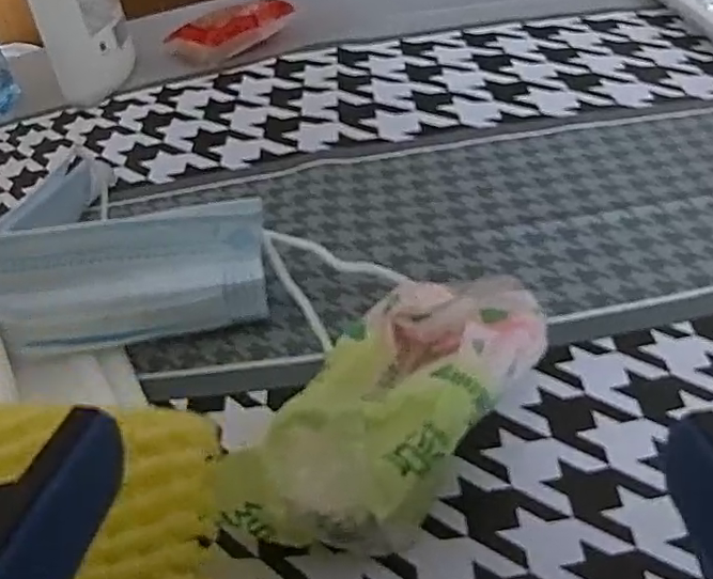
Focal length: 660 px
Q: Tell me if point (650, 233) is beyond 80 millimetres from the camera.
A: Yes.
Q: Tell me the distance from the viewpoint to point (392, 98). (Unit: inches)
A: Around 11.9 inches.
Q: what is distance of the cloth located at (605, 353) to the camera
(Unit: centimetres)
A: Around 17.2 centimetres.
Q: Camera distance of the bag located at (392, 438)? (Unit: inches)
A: Around 5.3 inches.
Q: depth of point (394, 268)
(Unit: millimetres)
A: Around 213 millimetres.
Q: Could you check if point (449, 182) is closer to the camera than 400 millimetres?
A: Yes.
